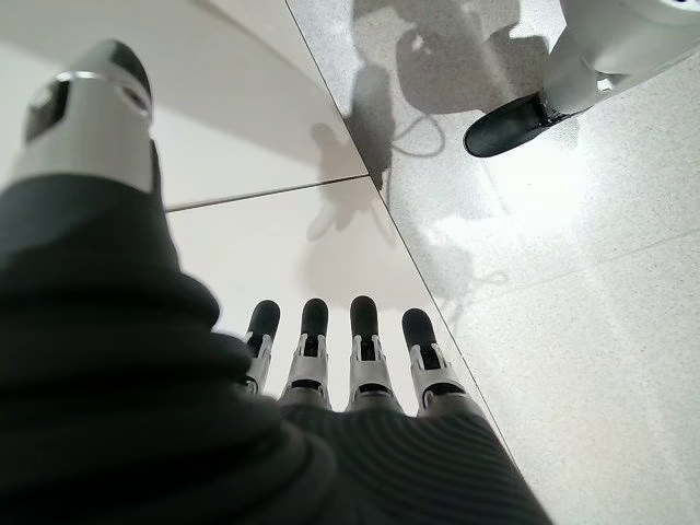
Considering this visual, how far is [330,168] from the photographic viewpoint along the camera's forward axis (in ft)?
1.333

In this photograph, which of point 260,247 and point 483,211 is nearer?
point 260,247

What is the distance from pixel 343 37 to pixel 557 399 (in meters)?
0.671

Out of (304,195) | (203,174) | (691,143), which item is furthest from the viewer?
(691,143)

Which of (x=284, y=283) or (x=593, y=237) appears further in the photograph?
(x=593, y=237)

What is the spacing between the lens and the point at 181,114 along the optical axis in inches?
8.06

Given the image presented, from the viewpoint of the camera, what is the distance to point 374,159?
1.950 ft

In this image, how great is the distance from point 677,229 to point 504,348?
299mm

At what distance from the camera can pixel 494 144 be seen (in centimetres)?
52.5

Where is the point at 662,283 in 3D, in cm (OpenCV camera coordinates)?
(50.8, 6.1, 52.9)

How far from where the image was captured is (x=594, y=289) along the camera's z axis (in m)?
0.542

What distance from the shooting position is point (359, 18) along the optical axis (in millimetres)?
560

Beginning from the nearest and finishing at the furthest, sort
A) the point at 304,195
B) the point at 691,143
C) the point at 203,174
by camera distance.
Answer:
the point at 203,174
the point at 304,195
the point at 691,143

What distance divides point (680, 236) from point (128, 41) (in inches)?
28.02

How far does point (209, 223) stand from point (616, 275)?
2.047 feet

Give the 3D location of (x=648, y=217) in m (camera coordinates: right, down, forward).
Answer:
(0.477, -0.039, 0.518)

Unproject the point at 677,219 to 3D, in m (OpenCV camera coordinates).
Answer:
(0.512, -0.035, 0.509)

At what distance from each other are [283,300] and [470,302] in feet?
1.463

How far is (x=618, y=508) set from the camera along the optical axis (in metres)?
0.542

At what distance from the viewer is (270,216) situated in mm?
246

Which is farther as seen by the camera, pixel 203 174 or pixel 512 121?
pixel 512 121

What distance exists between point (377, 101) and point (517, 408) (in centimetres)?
55.1

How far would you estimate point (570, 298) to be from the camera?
546 mm
